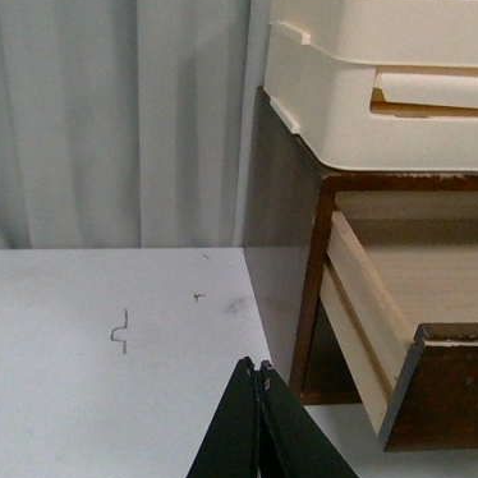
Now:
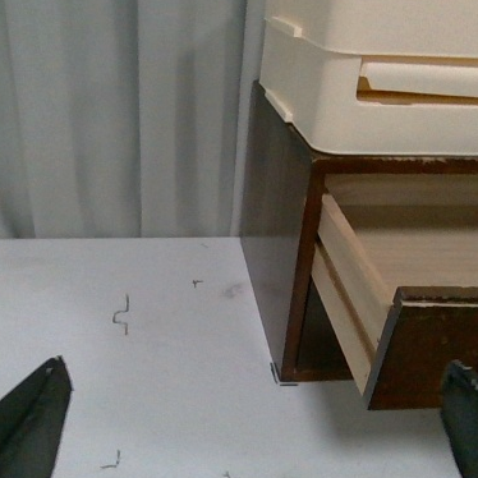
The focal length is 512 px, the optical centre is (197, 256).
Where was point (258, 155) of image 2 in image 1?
[263, 165]
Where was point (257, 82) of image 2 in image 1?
[261, 88]
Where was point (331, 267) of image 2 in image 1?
[342, 291]
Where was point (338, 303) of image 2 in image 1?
[349, 330]
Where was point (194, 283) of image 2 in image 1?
[196, 297]
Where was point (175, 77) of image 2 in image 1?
[176, 83]
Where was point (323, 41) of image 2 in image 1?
[335, 50]
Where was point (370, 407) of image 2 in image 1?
[385, 448]
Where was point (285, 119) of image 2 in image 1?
[292, 130]
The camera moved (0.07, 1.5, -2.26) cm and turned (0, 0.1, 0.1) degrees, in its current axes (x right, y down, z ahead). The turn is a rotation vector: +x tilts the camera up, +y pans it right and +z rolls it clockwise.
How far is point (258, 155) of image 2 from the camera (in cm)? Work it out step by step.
Same point in image 1: (263, 165)
Lens distortion: small
Corrected for the turn = (263, 165) rotated by (0, -0.1, -0.1) degrees = (262, 165)
Disparity in y = 165 − 155 = 10 px
Pixels from centre = 165 − 256 = -91 px
Depth = (focal length × move down − pixels from centre × move ahead) ÷ disparity = (512 × 1.5 − (-91) × (-2.26)) ÷ 10 = (768 − 205.66) ÷ 10 = 562.34 ÷ 10 = 56.2 cm
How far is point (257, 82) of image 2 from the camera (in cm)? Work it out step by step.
Same point in image 1: (261, 88)
Lens distortion: small
Corrected for the turn = (261, 88) rotated by (0, -0.1, -0.1) degrees = (260, 88)
Disparity in y = 88 − 82 = 6 px, too small to triangulate
Depth by eye ≈ 57.2 cm
